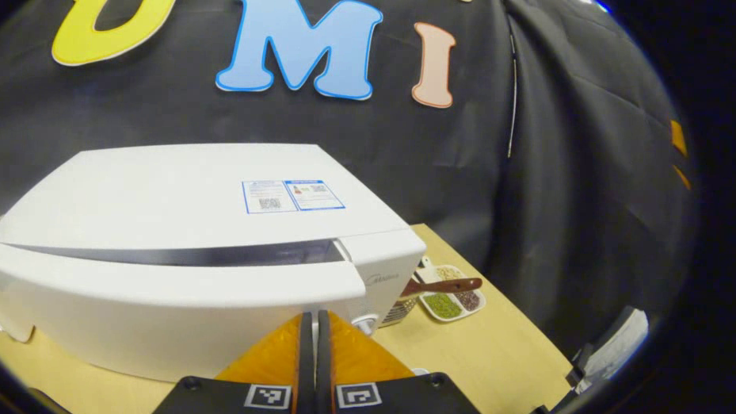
farther item, the point at (502, 252) vs the point at (375, 67): point at (502, 252)
lens-to-point at (364, 343) distance (cm): 10.4
farther of the point at (410, 74) and the point at (470, 86): point at (470, 86)
which nearer the point at (280, 251) or the point at (162, 250): point at (162, 250)
